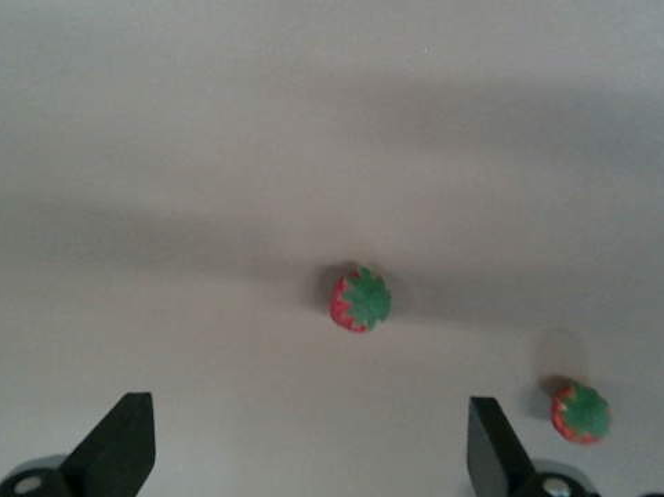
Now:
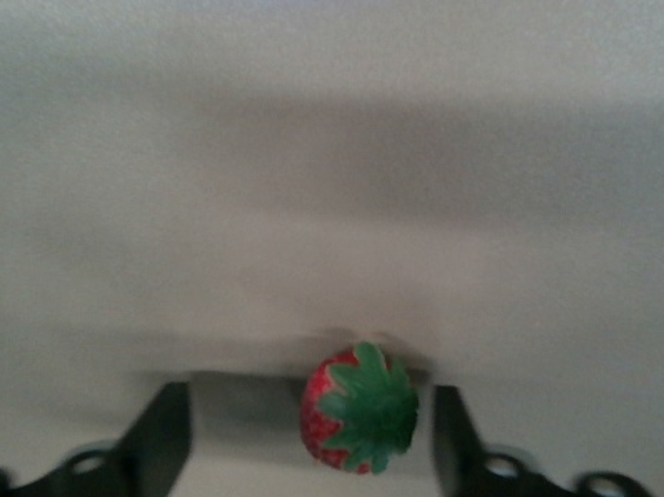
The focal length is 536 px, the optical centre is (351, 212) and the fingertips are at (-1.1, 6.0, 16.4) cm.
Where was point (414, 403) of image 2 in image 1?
[389, 299]
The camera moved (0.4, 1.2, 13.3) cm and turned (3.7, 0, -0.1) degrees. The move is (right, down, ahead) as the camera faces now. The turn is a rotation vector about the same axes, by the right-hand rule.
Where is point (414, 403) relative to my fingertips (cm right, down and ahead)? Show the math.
Same point in image 1: (389, 299)
Lens distortion: small
With the camera's turn undone = (389, 299) rotated by (-3.7, 0, 0.1) degrees = (389, 335)
Shift in y = 335 - 403 = -68 px
Pixels from centre = 335 - 212 = 123 px
Depth = (focal length * move down - pixels from centre * move ahead) / shift = (536 * 1.2 - 123 * 13.3) / (-68) = (643.2 - 1635.9) / (-68) = -992.7 / (-68) = 14.6 cm
Right of the camera = (x - centre x) * depth / focal length = (414 - 351) * 14.6 / 536 = 1.7 cm
Down from the camera = (y - centre y) * depth / focal length = (403 - 212) * 14.6 / 536 = 5.2 cm
From the fingertips = (right, down, depth) - fingertips = (1.7, 5.2, 14.6) - (-1.1, 6.0, 16.4) = (2.8, -0.8, -1.8) cm
Between the fingers? maybe
